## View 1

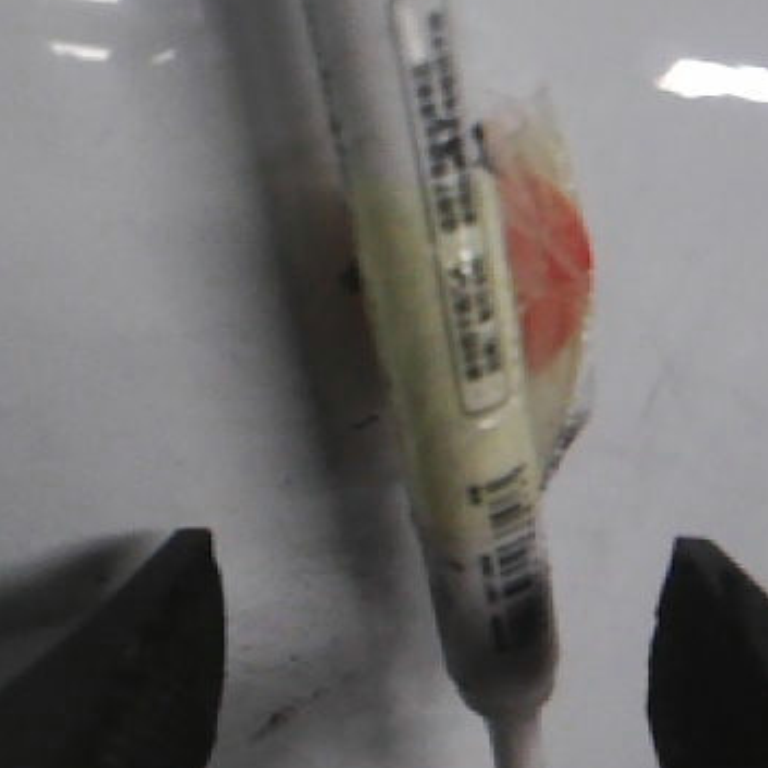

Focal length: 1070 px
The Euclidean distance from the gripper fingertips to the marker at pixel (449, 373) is 3 cm.
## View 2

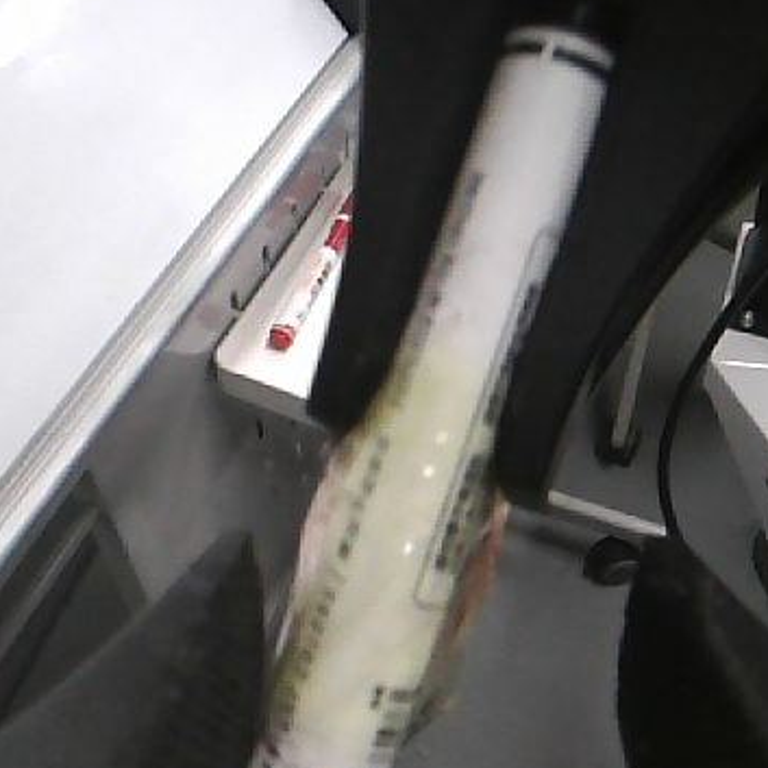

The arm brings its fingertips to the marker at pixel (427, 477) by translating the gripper 0 cm to the left, 2 cm up and 0 cm back.
